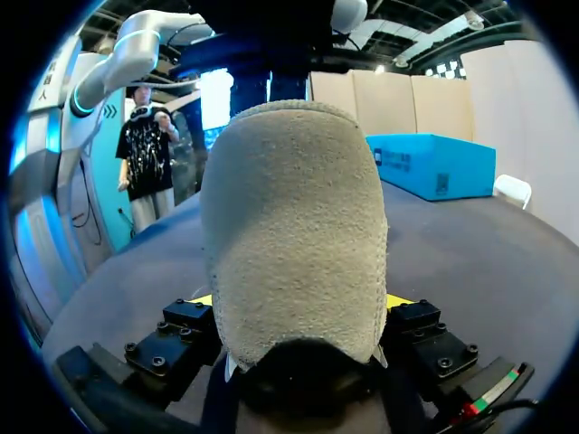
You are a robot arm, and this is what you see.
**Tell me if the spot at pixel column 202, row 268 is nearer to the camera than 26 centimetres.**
yes

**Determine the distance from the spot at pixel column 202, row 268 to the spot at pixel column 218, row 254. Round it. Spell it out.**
sixteen centimetres

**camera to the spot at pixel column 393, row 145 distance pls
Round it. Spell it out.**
forty-four centimetres

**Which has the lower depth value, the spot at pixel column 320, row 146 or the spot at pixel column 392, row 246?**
the spot at pixel column 320, row 146

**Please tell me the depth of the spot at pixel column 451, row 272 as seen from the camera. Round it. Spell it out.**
fourteen centimetres

